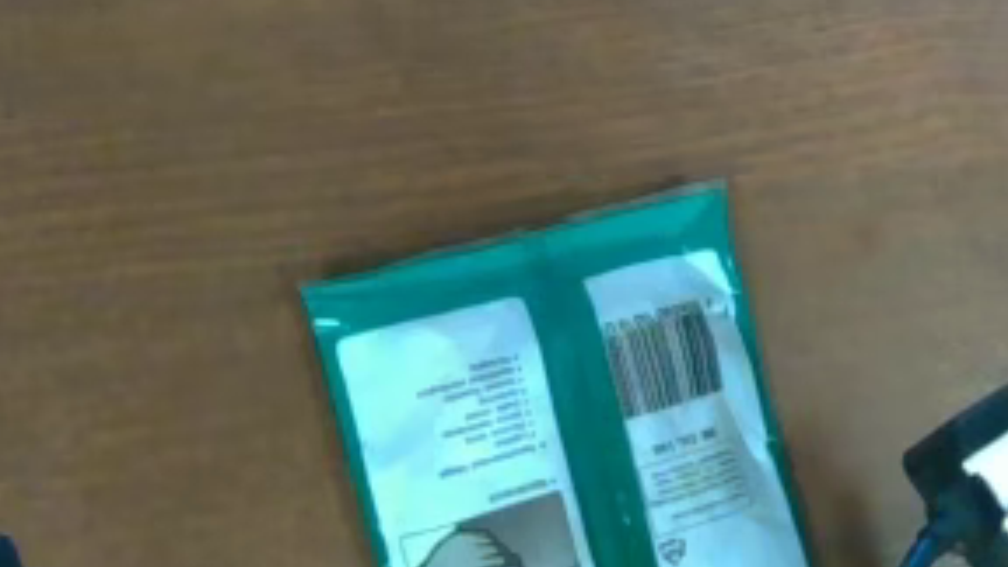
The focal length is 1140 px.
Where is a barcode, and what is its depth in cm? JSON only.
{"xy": [659, 344], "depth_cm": 37.1}
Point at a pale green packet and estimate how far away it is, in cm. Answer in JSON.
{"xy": [575, 488], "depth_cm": 35.5}
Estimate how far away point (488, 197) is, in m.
0.38
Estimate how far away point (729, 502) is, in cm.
36.8
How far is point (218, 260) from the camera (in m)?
0.36
